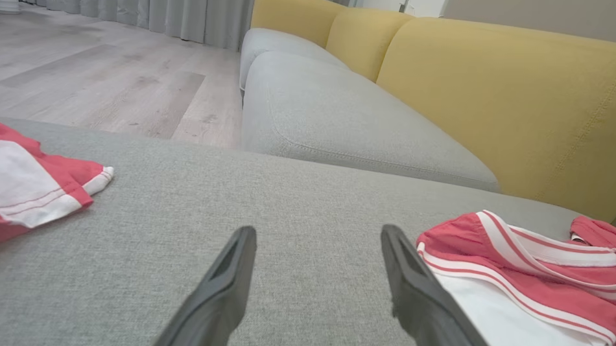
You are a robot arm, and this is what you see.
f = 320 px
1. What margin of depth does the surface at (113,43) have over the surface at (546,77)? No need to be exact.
164 cm
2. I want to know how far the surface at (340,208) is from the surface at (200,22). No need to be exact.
345 cm
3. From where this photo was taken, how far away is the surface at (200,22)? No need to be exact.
323 cm
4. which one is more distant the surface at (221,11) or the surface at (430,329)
The surface at (221,11)
